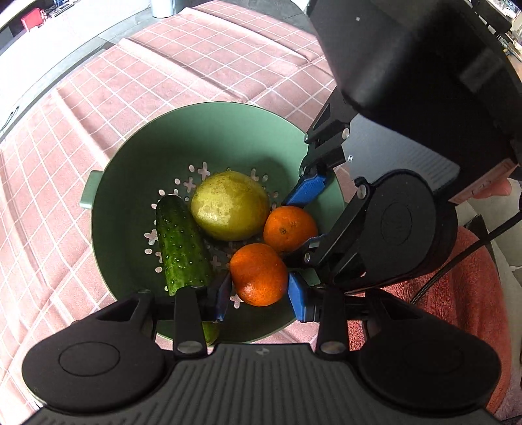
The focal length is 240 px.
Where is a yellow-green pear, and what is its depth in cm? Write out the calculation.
Pixel: (230, 205)
Opposite edges: (216, 239), (244, 174)
Size in the image = sqrt((244 - 216)^2 + (239 - 174)^2) = 71 px
Physical size ≈ 5.6 cm
Distance = focal length * physical size / size in the image = 240 * 5.6 / 71 = 18.9 cm
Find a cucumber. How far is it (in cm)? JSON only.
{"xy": [181, 245], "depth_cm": 16.5}
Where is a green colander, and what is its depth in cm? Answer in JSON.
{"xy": [137, 182], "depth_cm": 19.2}
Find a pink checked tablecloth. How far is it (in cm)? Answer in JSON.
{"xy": [195, 65], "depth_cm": 31.3}
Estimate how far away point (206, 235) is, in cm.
20.7
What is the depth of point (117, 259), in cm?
16.4
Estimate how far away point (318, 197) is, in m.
0.19
